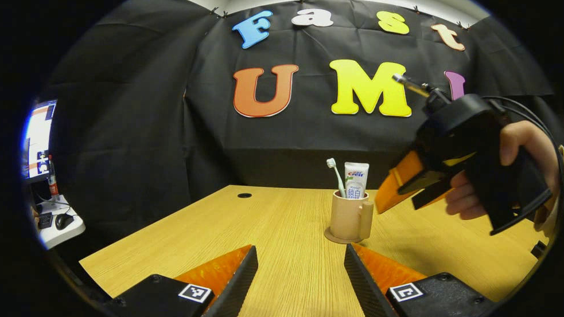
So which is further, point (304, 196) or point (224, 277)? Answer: Point (304, 196)
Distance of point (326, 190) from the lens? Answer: ~68.4cm
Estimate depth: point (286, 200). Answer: ~57.6cm
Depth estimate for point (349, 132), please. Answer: ~65.8cm
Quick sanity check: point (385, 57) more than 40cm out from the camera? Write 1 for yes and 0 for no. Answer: 1
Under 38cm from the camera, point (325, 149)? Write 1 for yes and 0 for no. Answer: 0
